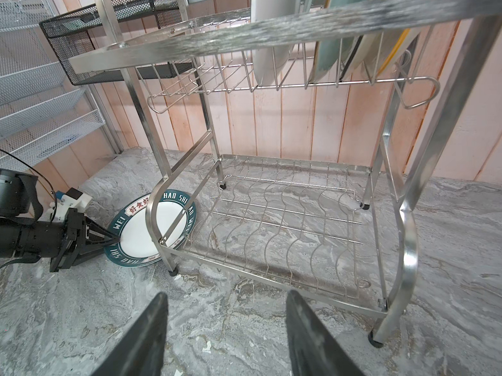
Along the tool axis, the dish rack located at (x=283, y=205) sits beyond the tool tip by 34.3 centimetres.
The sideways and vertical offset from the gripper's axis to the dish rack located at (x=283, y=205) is 11.8 centimetres to the right and 17.0 centimetres down.
